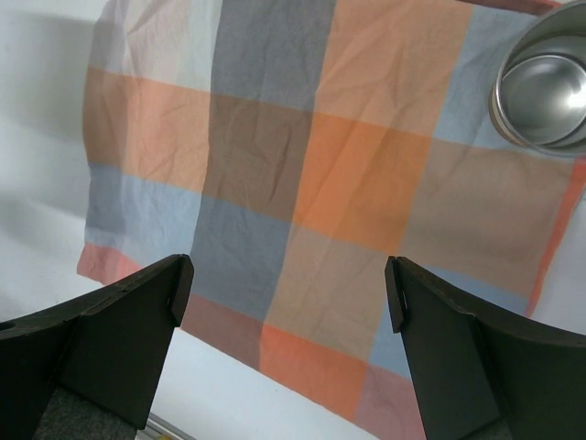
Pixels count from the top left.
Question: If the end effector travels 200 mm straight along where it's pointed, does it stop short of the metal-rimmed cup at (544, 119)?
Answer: No.

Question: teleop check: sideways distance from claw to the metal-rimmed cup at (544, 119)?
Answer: Right: 182 mm.

